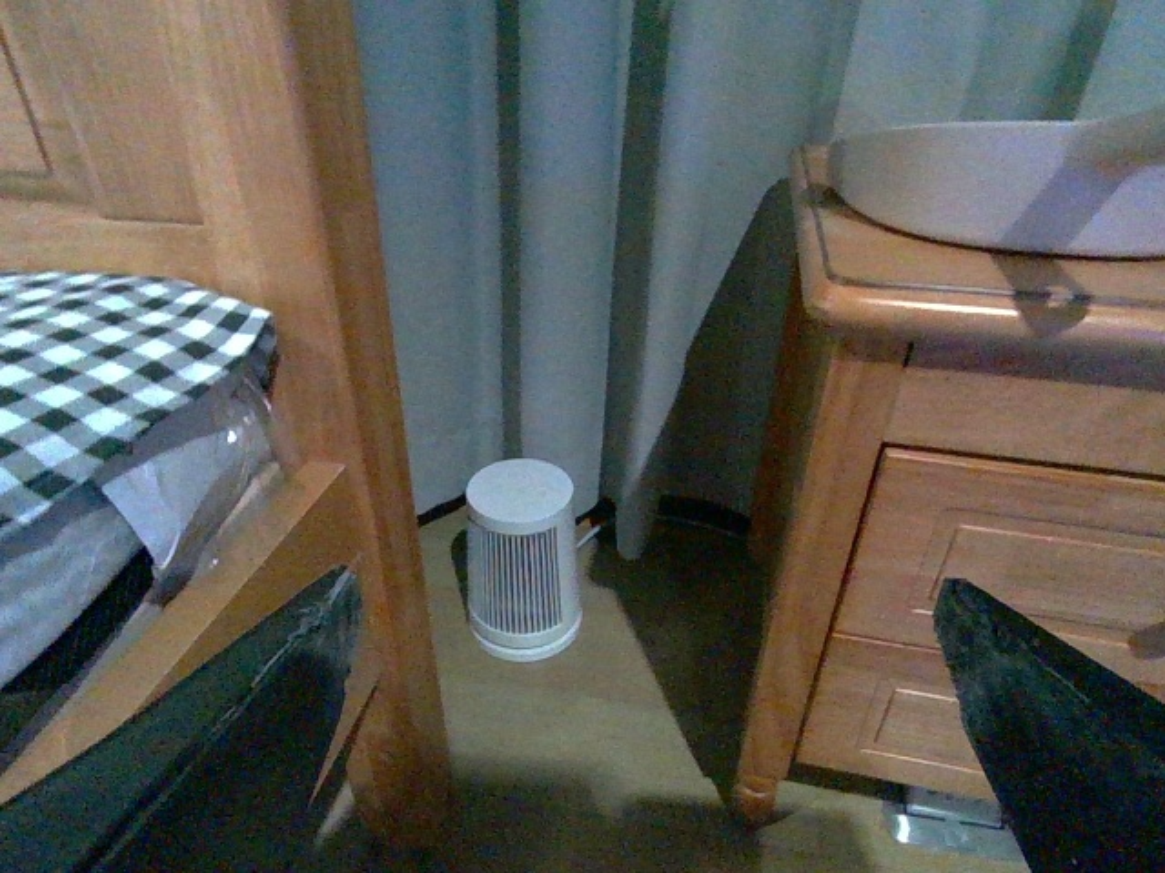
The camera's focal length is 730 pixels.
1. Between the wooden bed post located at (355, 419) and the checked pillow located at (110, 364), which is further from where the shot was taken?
wooden bed post
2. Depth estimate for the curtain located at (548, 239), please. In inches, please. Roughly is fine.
29
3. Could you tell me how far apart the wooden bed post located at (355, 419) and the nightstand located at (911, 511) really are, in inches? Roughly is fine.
13
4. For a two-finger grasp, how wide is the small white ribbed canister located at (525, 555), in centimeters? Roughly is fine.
12
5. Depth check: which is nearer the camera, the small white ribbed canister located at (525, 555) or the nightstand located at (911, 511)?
nightstand
